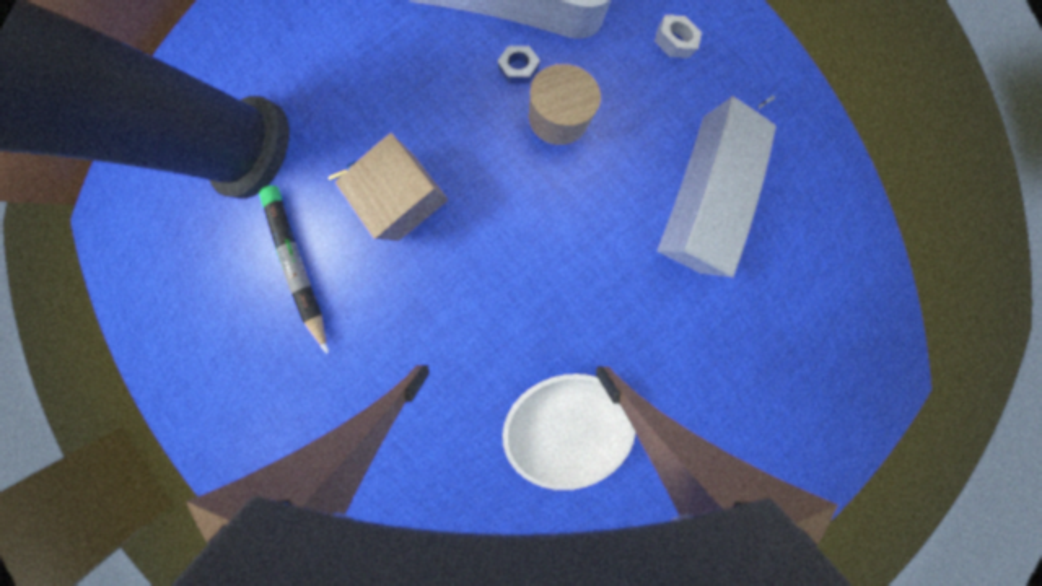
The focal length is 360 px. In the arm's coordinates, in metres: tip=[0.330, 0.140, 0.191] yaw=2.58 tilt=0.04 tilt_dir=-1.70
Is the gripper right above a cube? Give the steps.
Cube: pixel (391, 191)
Spot straight below the gripper: (515, 317)
Offset right in the image ≈ -0.074 m
Offset up in the image ≈ 0.081 m
Image right, in the arm's axes = (cos(yaw), sin(yaw)) = (cos(2.58), sin(2.58)) = (-0.846, 0.533)
Image up, in the arm's axes = (-sin(yaw), cos(yaw)) = (-0.533, -0.846)
Move = offset right × image right + offset up × image up = -0.074 × (-0.846, 0.533) + 0.081 × (-0.533, -0.846) = (0.019, -0.108) m
New position = tip + move = (0.330, 0.140) + (0.019, -0.108) = (0.349, 0.032) m
Length of the move = √(0.019² + (-0.108)²) = 0.110 m
Lined up (within 0.02 m)? 0.110 ≥ 0.02, so no
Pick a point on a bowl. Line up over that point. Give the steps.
Bowl: pixel (567, 433)
Spot straight below the gripper: (515, 317)
Offset right in the image ≈ 0.039 m
Offset up in the image ≈ -0.089 m
Image right, in the arm's axes = (cos(yaw), sin(yaw)) = (cos(2.58), sin(2.58)) = (-0.846, 0.533)
Image up, in the arm's axes = (-sin(yaw), cos(yaw)) = (-0.533, -0.846)
Move = offset right × image right + offset up × image up = 0.039 × (-0.846, 0.533) + (-0.089) × (-0.533, -0.846) = (0.014, 0.096) m
New position = tip + move = (0.330, 0.140) + (0.014, 0.096) = (0.344, 0.236) m
Length of the move = √(0.014² + 0.096²) = 0.097 m
Already lined up (within 0.02 m)? 0.097 ≥ 0.02, so no
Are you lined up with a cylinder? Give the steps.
Cylinder: pixel (562, 103)
Spot straight below the gripper: (515, 317)
Offset right in the image ≈ 0.027 m
Offset up in the image ≈ 0.136 m
Image right, in the arm's axes = (cos(yaw), sin(yaw)) = (cos(2.58), sin(2.58)) = (-0.846, 0.533)
Image up, in the arm's axes = (-sin(yaw), cos(yaw)) = (-0.533, -0.846)
Move = offset right × image right + offset up × image up = 0.027 × (-0.846, 0.533) + 0.136 × (-0.533, -0.846) = (-0.095, -0.101) m
New position = tip + move = (0.330, 0.140) + (-0.095, -0.101) = (0.235, 0.039) m
Length of the move = √((-0.095)² + (-0.101)²) = 0.139 m
Lined up (within 0.02 m)? 0.139 ≥ 0.02, so no
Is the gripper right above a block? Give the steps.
Block: pixel (720, 189)
Spot straight below the gripper: (515, 317)
Offset right in the image ≈ 0.126 m
Offset up in the image ≈ 0.089 m
Image right, in the arm's axes = (cos(yaw), sin(yaw)) = (cos(2.58), sin(2.58)) = (-0.846, 0.533)
Image up, in the arm's axes = (-sin(yaw), cos(yaw)) = (-0.533, -0.846)
Move = offset right × image right + offset up × image up = 0.126 × (-0.846, 0.533) + 0.089 × (-0.533, -0.846) = (-0.154, -0.008) m
New position = tip + move = (0.330, 0.140) + (-0.154, -0.008) = (0.176, 0.132) m
Length of the move = √((-0.154)² + (-0.008)²) = 0.154 m
Lined up (within 0.02 m)? 0.154 ≥ 0.02, so no
